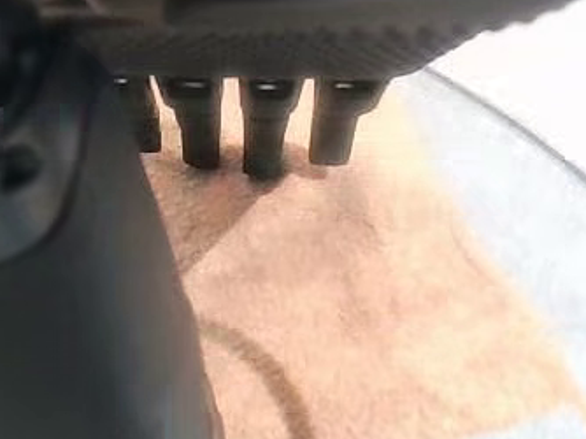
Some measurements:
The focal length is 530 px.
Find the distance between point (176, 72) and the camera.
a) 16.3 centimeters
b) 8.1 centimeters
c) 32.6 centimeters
b
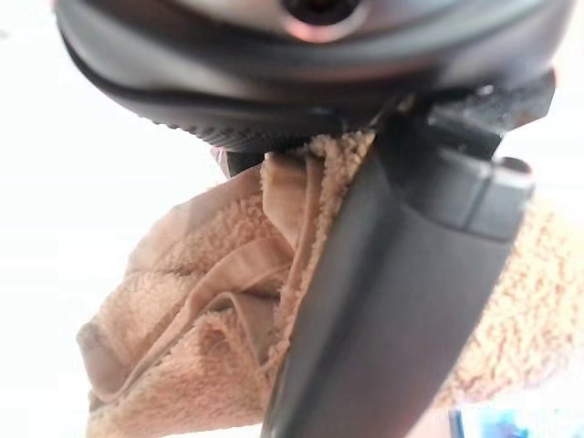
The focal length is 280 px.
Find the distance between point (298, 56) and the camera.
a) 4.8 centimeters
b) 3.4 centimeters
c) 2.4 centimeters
a
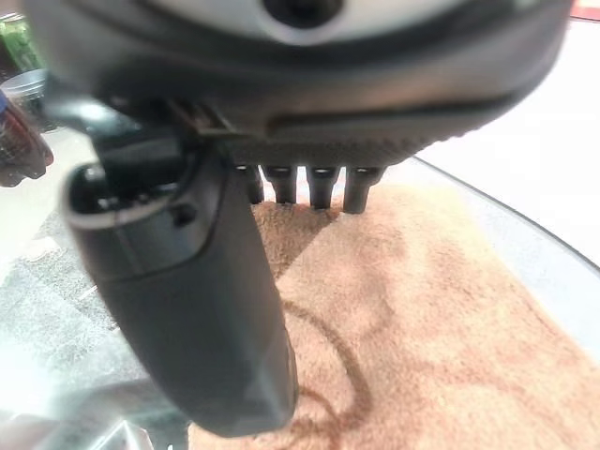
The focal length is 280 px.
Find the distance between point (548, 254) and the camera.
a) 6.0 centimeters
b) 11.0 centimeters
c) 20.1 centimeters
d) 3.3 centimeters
c
